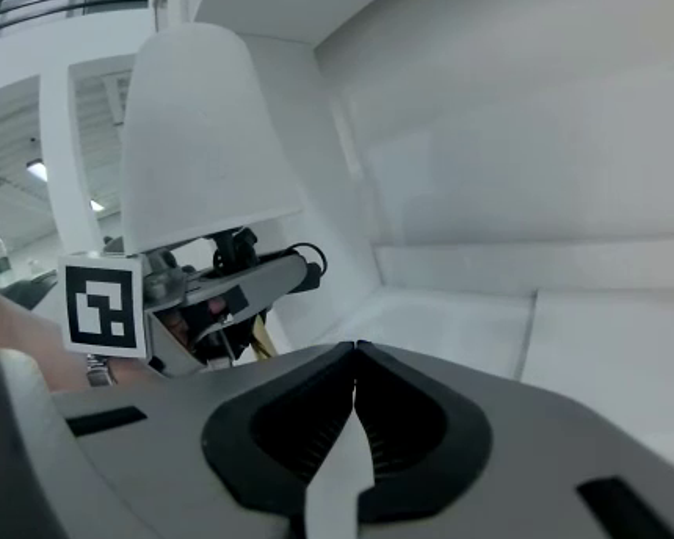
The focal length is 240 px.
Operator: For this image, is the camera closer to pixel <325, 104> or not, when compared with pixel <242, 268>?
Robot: No
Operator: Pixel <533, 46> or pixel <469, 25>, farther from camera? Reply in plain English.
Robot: Pixel <469, 25>, it's more distant.
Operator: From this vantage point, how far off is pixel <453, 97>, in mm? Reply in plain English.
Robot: Roughly 250 mm from the viewpoint.
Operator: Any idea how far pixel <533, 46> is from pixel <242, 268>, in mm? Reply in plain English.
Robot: Estimated: 418 mm.
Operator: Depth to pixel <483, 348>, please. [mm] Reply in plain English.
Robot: 256 mm from the camera.
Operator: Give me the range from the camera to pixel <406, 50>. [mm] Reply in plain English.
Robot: That's 253 mm.
